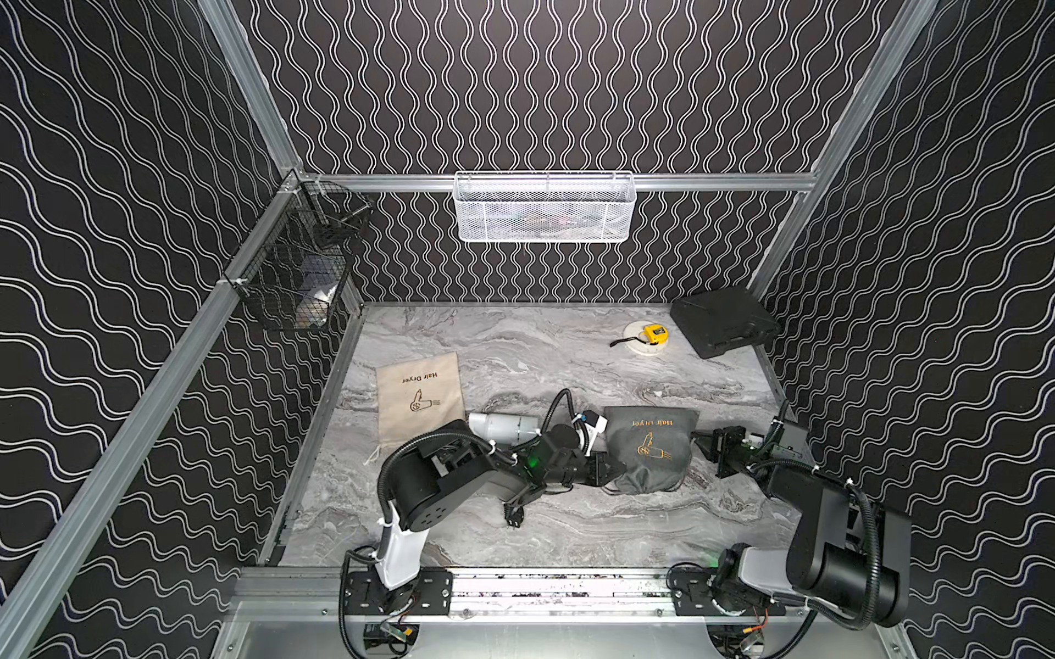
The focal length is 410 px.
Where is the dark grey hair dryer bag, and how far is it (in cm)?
(650, 445), 88.1 cm
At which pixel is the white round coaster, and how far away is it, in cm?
(635, 329), 116.8 cm
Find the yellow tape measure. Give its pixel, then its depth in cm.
(657, 334), 112.5 cm
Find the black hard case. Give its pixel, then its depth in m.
(715, 325), 1.118 m
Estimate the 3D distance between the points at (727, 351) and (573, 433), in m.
0.59
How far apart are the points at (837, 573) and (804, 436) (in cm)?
33.6
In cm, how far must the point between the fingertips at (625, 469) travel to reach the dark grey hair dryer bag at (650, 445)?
7.9
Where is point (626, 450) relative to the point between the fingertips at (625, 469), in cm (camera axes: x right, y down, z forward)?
1.1, -3.1, 3.6
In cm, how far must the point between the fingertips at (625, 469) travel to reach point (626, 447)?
5.8
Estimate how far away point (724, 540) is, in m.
0.82
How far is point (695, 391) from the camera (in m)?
1.04
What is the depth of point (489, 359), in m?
1.10
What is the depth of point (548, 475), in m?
0.73
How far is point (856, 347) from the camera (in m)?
0.83
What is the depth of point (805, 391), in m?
1.00
